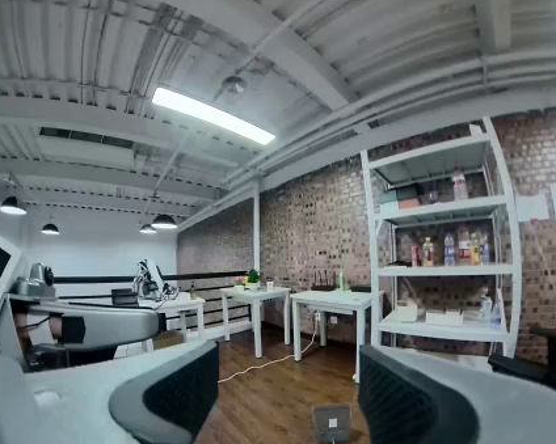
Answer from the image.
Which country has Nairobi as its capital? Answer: Nairobi is the capital of Kenya.
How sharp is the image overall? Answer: It is somewhat soft and blurry, with little fine detail.
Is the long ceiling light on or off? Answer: On
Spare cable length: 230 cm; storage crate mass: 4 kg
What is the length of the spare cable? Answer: The spare cable is 230 cm long.
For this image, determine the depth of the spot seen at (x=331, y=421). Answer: 0.78 m.
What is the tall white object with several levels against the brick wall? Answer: A shelving unit
